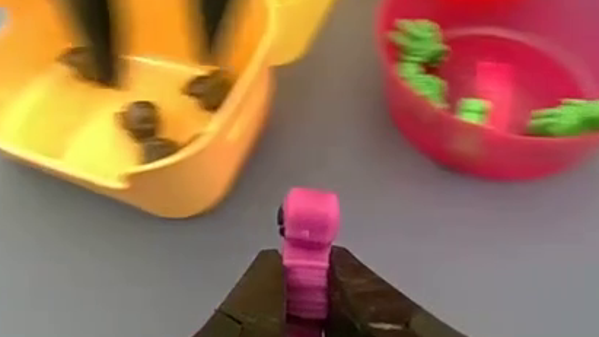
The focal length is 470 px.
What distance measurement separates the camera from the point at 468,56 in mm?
257

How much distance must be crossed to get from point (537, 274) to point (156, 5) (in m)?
0.215

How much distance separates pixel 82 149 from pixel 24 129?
37mm

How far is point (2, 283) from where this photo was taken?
20.0cm

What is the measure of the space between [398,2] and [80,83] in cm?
17.1

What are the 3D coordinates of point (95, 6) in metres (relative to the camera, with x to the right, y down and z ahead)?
(-0.045, -0.035, 0.102)

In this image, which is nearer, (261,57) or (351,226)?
(261,57)

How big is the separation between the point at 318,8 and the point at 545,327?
7.57 inches

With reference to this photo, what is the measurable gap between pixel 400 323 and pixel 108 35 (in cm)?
8.7

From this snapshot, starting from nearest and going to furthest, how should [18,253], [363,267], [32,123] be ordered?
[363,267]
[18,253]
[32,123]

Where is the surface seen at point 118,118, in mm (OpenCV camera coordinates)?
(-92, -25, 236)

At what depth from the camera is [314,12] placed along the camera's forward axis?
0.268 m

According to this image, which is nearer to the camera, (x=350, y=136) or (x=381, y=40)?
(x=381, y=40)

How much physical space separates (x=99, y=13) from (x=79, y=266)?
0.456ft

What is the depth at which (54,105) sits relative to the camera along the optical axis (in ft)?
0.814

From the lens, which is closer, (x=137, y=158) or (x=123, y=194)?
(x=123, y=194)

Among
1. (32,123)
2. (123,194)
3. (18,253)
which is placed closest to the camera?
(123,194)

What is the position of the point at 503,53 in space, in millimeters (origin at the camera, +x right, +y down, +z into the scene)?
(103, -58, 258)

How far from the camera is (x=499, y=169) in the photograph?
206 mm

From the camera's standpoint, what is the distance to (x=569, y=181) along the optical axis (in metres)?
0.220

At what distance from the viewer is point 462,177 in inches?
8.77

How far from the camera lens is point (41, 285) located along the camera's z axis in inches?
7.84

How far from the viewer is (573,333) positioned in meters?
0.184
